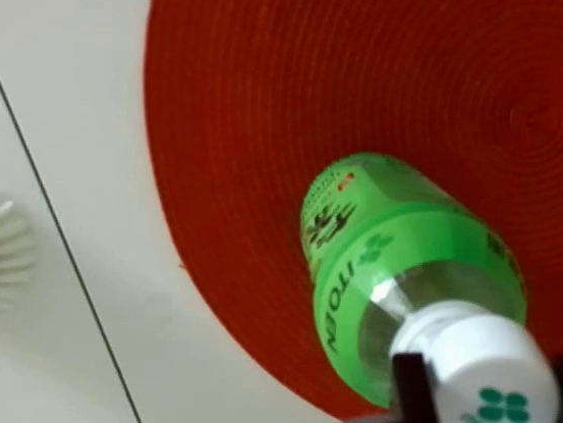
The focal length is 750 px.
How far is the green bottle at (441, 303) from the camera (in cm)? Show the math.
Physical size ≈ 6.3 cm
Edges: (321, 342), (521, 279)
Size in the image = sqrt((521 - 321)^2 + (342 - 279)^2) = 210 px
Depth = focal length * physical size / size in the image = 750 * 6.3 / 210 = 22.5 cm
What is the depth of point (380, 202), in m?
0.24
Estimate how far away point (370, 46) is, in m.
0.35
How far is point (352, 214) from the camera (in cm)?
24.7
